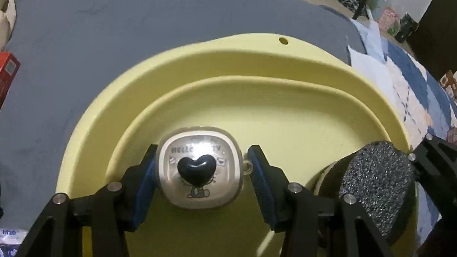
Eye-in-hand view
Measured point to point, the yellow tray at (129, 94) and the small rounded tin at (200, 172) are 52 mm apart.
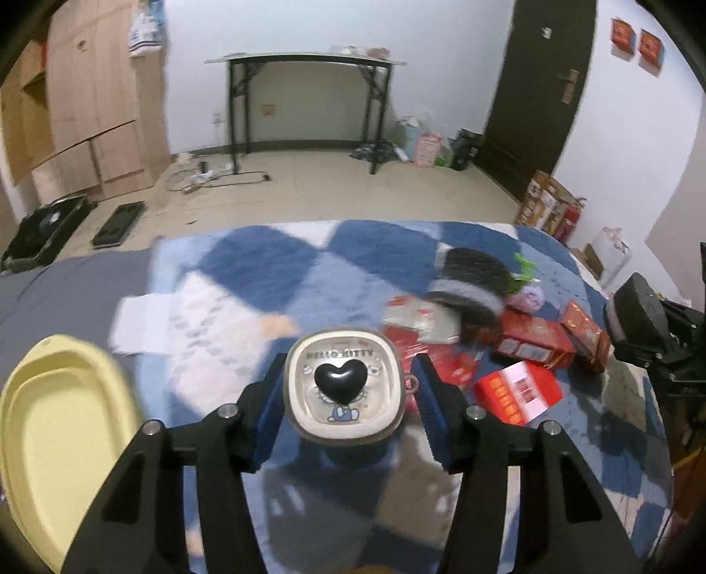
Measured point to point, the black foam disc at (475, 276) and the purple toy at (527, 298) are 73 mm apart.
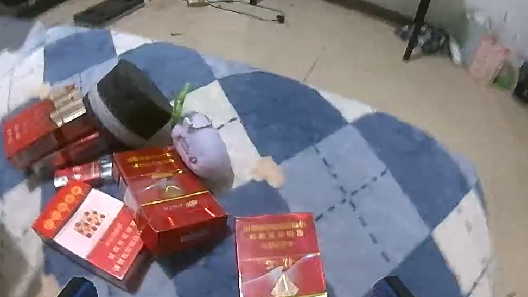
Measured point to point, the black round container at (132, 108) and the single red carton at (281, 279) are 175 mm apart.
